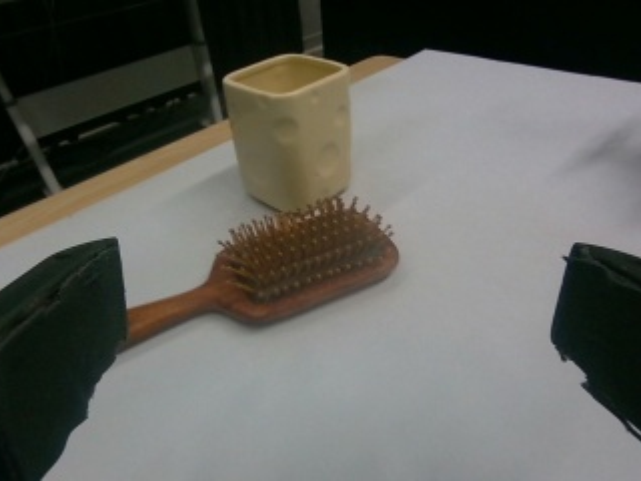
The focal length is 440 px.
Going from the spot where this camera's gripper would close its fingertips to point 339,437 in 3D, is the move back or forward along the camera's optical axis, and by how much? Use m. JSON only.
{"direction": "forward", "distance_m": 0.115}

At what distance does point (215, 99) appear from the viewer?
184.5 centimetres

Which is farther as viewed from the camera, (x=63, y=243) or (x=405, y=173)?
(x=405, y=173)

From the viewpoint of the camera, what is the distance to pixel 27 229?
1.409 ft

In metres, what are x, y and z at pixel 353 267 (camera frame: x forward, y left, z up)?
(0.302, -0.022, -0.019)

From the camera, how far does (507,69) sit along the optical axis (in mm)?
626

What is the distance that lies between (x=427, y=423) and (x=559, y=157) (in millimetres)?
321

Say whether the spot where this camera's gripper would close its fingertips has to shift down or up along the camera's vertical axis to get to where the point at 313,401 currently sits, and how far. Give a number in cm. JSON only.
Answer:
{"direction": "down", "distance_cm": 8.4}

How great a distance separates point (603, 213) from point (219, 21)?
194.8 cm

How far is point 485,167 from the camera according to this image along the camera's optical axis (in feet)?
1.403

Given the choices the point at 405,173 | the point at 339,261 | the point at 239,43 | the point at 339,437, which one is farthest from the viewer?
the point at 239,43

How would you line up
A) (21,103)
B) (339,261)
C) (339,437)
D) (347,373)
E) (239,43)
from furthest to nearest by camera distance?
(239,43) > (21,103) > (339,261) > (347,373) > (339,437)

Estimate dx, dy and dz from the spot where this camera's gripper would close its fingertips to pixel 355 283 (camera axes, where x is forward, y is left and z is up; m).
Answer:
(0.184, -0.020, -0.022)

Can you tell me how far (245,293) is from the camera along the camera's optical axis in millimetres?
288

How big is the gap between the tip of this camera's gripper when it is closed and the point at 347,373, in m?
0.161

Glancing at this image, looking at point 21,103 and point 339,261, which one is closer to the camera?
point 339,261

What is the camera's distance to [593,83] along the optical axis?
0.565 meters

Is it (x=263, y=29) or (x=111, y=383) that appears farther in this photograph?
(x=263, y=29)

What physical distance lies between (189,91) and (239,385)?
210.8 cm

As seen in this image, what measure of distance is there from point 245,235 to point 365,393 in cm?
13.6

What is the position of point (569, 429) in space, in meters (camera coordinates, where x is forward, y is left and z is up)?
(0.227, -0.127, -0.097)

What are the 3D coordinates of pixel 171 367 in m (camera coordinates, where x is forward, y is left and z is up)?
(0.267, 0.094, -0.080)

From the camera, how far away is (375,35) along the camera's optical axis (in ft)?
3.744

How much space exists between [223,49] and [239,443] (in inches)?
81.11

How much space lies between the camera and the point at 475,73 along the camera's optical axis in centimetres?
62.3

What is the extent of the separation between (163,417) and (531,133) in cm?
44.8

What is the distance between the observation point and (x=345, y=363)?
0.264 m
